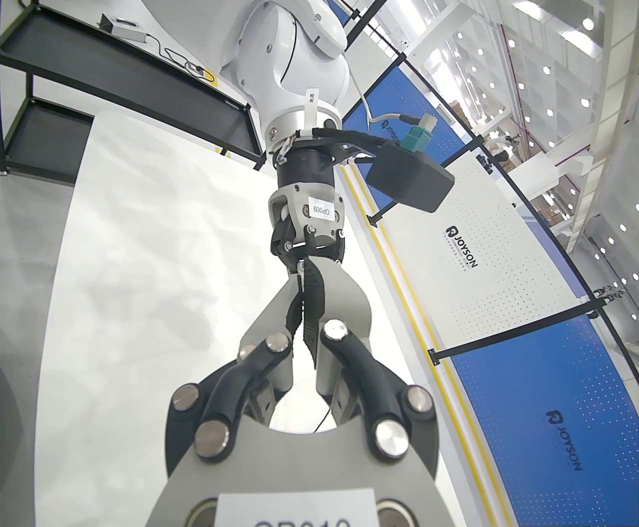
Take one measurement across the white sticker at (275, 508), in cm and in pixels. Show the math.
Real size ≈ 3.2 cm
Edge pixels: (216, 508), (376, 508)
Apparent size = 376 − 216 = 160 px
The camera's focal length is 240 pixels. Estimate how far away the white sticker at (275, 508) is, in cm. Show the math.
Distance = focal length × real size ÷ apparent size = 240 × 3.2 ÷ 160 = 4.8 cm
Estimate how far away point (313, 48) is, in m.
0.204
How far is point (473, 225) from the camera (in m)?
1.343
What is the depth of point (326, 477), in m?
0.052
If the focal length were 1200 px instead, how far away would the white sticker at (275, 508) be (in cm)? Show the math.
Distance = focal length × real size ÷ apparent size = 1200 × 3.2 ÷ 160 = 24.0 cm
